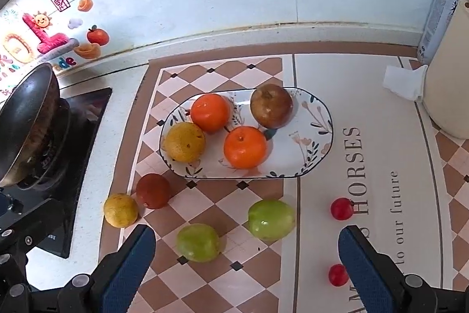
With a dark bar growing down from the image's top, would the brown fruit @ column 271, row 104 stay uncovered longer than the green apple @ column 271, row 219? no
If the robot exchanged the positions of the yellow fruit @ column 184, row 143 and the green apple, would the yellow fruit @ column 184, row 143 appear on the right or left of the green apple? right
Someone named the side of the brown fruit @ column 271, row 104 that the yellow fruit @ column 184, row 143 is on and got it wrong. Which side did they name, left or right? right
